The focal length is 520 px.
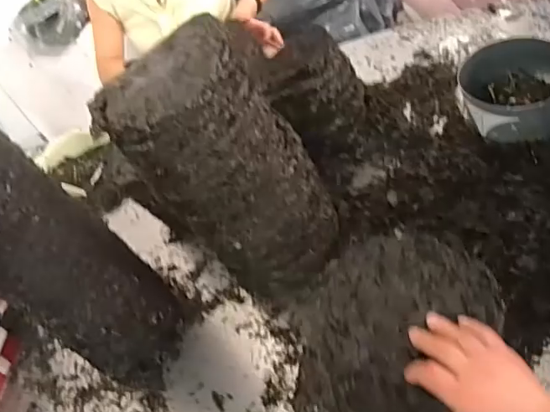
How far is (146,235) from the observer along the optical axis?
3.604 ft

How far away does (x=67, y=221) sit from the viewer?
2.390ft

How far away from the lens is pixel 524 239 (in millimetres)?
636

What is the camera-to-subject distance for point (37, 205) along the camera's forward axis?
2.257 feet

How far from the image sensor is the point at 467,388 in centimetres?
39.2

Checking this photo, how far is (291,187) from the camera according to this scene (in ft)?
2.308

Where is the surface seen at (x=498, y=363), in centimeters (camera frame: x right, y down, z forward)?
(19.1, 13.6, 40.1)

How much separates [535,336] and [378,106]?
1.821 ft

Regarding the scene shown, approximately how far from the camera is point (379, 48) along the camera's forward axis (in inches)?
44.99

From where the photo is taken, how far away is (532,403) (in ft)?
1.178

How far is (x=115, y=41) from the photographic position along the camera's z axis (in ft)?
4.423

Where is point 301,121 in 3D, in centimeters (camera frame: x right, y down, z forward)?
(4.6, -15.0, 90.5)

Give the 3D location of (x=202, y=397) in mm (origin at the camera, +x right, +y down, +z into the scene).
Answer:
(-109, 287, 734)
